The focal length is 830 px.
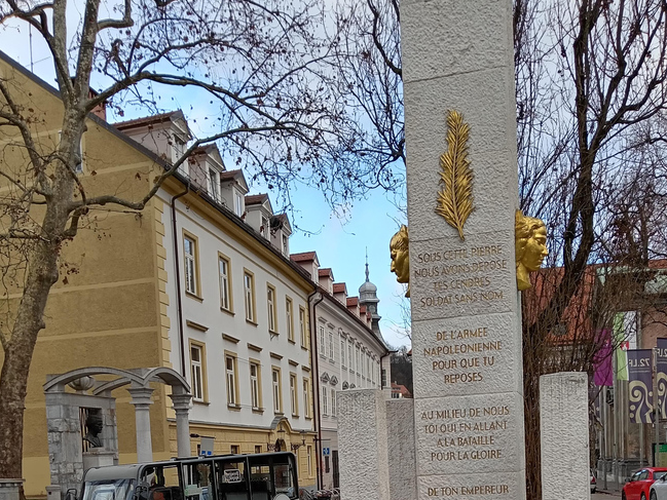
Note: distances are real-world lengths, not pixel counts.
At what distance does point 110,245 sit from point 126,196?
143 cm

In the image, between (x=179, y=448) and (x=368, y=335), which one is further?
(x=368, y=335)

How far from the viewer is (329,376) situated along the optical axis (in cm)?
4188

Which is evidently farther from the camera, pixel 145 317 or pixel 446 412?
pixel 145 317

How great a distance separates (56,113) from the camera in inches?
916

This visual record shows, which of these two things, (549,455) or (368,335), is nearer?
(549,455)

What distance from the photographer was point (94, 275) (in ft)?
75.1

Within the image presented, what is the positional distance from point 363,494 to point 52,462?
10965mm

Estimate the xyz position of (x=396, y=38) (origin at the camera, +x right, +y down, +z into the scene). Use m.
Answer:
(0.91, -3.09, 12.12)

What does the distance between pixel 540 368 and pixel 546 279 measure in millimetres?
1328

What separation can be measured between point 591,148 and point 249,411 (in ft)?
61.9

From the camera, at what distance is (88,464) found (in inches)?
648

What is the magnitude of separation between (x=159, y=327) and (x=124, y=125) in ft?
23.8

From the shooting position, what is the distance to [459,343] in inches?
246

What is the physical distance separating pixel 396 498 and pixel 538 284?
6.04m

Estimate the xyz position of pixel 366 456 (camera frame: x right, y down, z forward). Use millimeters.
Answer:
(246, 1547, 6220)

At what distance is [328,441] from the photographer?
40.7 meters

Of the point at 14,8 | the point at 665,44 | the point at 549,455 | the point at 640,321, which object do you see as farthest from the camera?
the point at 640,321

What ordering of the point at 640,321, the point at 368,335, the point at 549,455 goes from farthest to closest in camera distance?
the point at 368,335
the point at 640,321
the point at 549,455

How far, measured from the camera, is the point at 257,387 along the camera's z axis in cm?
2964

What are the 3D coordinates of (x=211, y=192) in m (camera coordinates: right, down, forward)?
(-4.15, -1.95, 28.18)

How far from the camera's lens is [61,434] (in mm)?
15383

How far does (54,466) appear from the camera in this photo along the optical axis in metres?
15.5
